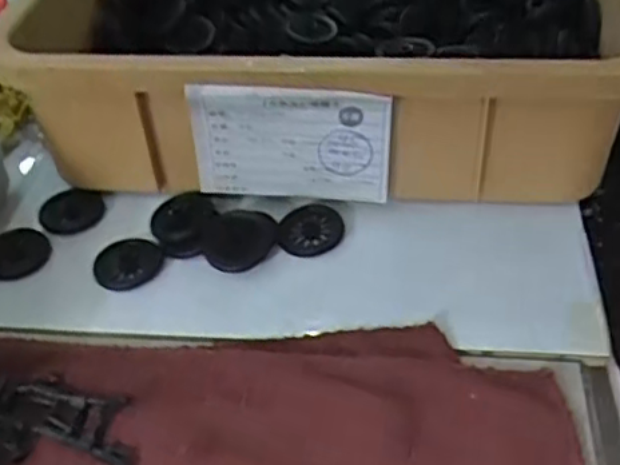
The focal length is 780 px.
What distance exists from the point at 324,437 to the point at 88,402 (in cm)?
11.1

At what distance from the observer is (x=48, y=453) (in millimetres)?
348

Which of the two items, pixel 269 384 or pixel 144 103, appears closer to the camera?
pixel 269 384

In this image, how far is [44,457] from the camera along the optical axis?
0.346 metres

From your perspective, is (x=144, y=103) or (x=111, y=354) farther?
(x=144, y=103)

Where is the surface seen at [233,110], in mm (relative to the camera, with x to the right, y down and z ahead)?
(-41, -66, 417)

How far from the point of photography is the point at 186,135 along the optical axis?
17.07 inches

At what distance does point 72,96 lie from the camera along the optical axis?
41.3 centimetres

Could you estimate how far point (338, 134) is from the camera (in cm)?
42.3

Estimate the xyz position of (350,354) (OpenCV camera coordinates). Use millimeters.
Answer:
(20, 59, 376)

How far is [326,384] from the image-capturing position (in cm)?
36.6

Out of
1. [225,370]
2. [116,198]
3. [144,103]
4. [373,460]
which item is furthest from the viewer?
[116,198]

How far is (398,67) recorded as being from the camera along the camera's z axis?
39.0cm

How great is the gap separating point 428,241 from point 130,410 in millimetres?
191

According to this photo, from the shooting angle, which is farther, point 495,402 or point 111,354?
point 111,354

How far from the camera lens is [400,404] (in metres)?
0.354

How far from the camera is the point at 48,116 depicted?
434 mm

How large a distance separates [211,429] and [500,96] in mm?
208

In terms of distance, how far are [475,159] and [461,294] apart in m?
0.082

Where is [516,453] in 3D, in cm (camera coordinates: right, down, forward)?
(8.8, 9.4, 32.9)

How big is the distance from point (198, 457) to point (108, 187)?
0.646 feet

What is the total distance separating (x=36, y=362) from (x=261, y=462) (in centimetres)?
13.0

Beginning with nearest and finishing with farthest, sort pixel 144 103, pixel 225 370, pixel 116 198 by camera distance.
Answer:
pixel 225 370
pixel 144 103
pixel 116 198
